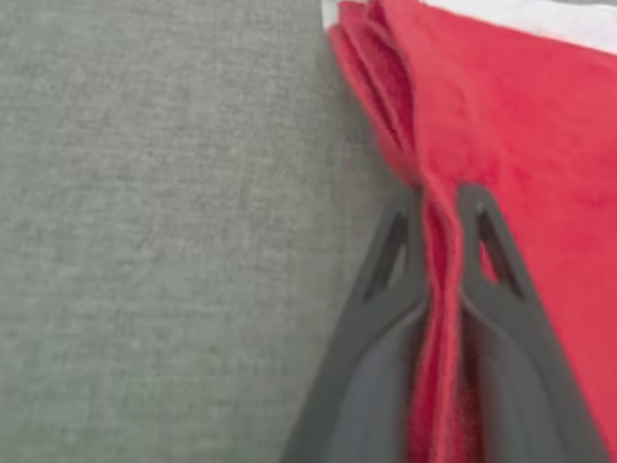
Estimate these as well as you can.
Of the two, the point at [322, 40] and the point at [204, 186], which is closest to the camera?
The point at [204, 186]
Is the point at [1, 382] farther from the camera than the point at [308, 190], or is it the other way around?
The point at [308, 190]
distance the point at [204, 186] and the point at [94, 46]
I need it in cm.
4.9 centimeters
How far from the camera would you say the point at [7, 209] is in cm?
13.9 centimeters
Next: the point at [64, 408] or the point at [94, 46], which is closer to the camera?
The point at [64, 408]
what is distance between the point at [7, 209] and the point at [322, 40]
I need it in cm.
8.2 centimeters
